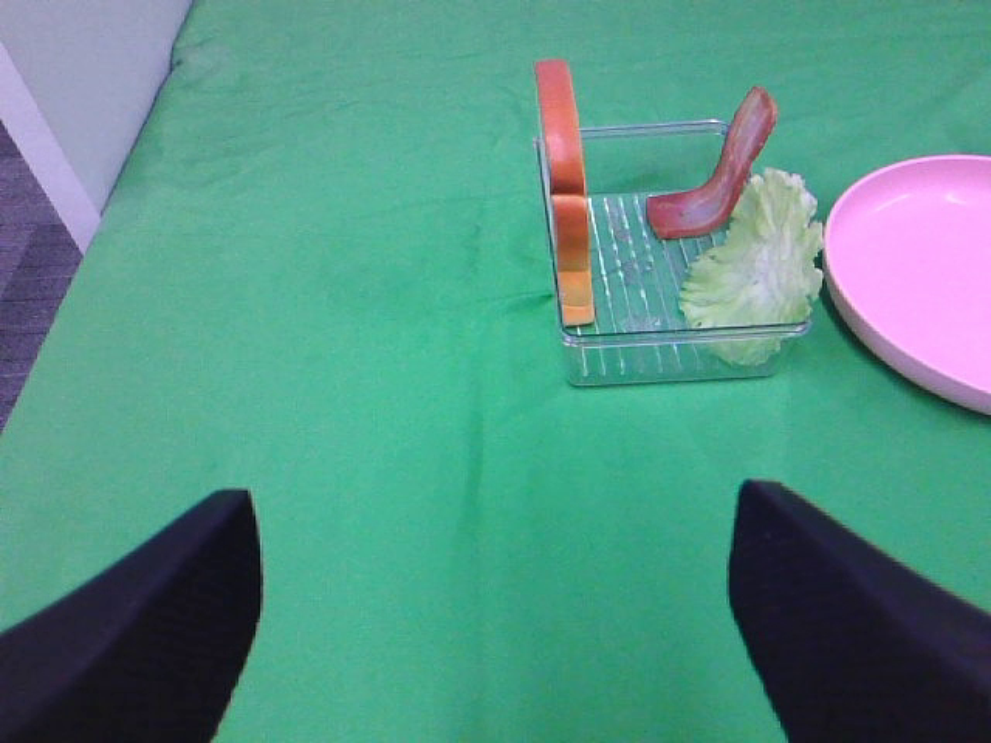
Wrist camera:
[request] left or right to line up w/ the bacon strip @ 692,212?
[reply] Right
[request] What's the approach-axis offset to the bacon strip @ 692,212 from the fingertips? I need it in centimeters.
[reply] 42.4 centimeters
